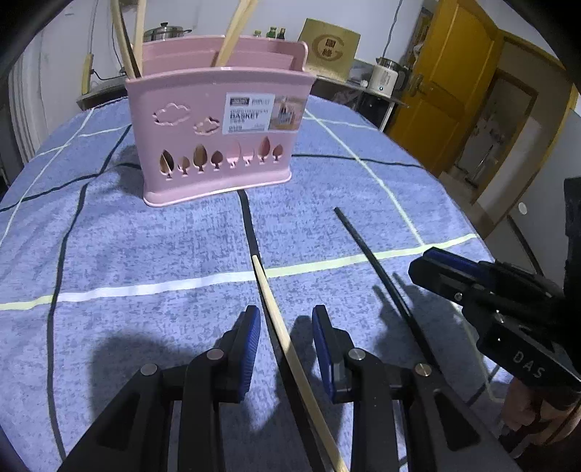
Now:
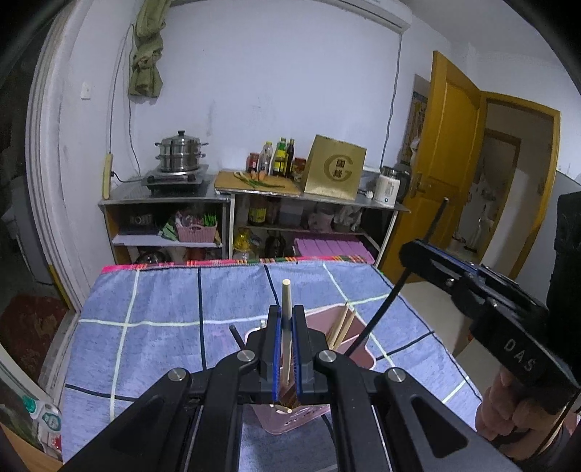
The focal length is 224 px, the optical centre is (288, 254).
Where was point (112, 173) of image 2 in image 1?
[91, 71]
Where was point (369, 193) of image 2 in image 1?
[364, 82]
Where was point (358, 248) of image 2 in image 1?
hidden
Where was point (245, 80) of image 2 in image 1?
out of view
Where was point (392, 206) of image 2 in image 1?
[388, 96]
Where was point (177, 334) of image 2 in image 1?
[105, 135]
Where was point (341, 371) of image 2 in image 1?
on the gripper
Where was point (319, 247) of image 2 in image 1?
hidden
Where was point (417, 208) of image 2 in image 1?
[417, 107]
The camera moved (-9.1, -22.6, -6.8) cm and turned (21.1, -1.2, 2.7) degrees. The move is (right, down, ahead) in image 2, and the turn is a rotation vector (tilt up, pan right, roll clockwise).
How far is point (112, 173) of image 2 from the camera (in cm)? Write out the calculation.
In image 1: (91, 71)
Lens distortion: too large to triangulate
Depth ≈ 84.9 cm
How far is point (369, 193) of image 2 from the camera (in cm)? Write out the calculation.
In image 1: (364, 82)
Lens distortion: too large to triangulate
Depth ≈ 132.1 cm
